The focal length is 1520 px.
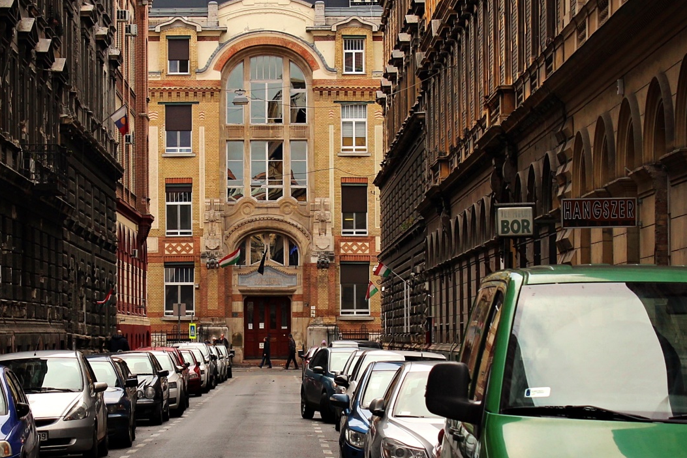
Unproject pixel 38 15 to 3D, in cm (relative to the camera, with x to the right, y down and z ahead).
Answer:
(-940, -660, 4658)

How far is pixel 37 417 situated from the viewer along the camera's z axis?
69.3 ft

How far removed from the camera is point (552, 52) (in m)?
31.7

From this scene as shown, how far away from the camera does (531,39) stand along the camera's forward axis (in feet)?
114

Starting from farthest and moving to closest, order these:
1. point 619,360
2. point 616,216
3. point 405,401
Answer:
point 616,216 → point 405,401 → point 619,360

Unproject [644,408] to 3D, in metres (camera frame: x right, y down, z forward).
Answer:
(1.28, 0.76, 6.57)

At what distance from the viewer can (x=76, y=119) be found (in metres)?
53.0

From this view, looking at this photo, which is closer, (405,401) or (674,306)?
(674,306)

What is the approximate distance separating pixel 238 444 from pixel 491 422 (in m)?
20.4

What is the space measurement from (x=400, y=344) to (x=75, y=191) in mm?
17036

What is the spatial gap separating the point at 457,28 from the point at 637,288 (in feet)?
138

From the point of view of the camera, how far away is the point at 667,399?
21.7ft

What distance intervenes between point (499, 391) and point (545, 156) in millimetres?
27031

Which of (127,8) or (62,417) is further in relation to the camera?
(127,8)

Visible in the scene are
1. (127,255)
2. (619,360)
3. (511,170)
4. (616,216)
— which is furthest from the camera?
(127,255)

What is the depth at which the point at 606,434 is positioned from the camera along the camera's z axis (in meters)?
6.20

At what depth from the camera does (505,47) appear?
38.5 metres

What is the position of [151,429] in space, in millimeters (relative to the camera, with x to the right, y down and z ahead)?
(-4050, 4230, 31793)

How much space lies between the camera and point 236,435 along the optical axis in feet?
96.0

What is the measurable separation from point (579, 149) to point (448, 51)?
21811 mm

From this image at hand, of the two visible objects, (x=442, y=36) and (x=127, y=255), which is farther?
(x=127, y=255)

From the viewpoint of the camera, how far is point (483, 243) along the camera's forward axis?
134 feet

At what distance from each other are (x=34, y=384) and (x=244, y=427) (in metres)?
10.3
